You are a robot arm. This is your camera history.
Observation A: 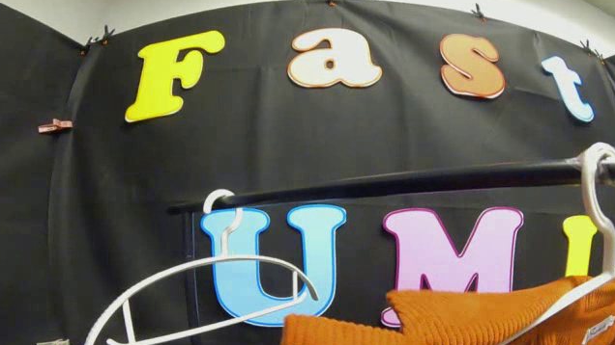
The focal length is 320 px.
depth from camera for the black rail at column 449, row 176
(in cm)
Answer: Around 19.6 cm.
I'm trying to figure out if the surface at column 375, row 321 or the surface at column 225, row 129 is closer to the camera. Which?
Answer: The surface at column 375, row 321.
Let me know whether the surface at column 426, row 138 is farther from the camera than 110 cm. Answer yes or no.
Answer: No.
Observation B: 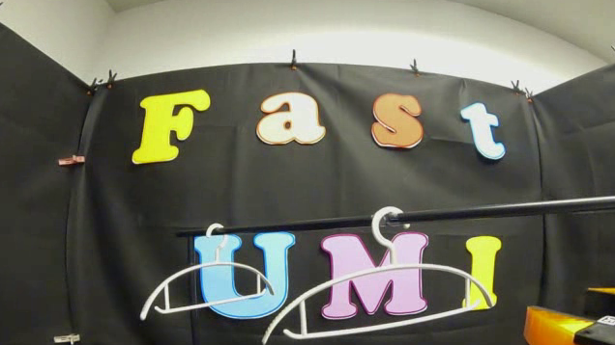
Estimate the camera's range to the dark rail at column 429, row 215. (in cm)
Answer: Around 37.4 cm.
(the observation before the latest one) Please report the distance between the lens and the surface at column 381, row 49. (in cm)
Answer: Around 75.3 cm.
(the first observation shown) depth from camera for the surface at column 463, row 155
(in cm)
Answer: Around 65.6 cm.
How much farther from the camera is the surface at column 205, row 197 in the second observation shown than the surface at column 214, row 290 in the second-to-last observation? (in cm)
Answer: 33.4 cm.
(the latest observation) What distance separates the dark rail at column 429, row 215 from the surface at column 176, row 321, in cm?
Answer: Around 84.4 cm.
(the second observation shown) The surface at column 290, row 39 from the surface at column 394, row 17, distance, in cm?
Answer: Around 54.0 cm.
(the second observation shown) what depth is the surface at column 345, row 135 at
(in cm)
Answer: Around 104.0 cm.
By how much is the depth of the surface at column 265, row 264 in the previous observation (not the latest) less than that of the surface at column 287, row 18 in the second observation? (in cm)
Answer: 69.6 cm.
